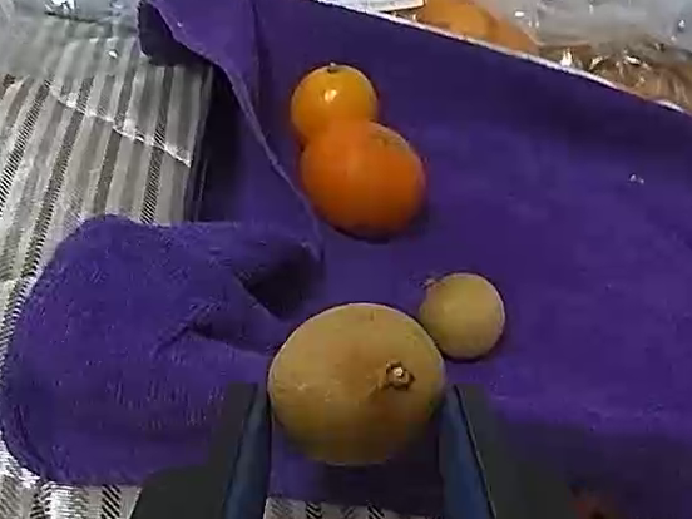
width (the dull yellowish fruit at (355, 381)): 1.1 inches
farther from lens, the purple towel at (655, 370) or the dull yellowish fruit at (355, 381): the purple towel
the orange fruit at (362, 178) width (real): 1.6 inches
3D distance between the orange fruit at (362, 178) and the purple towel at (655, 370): 4.7 inches
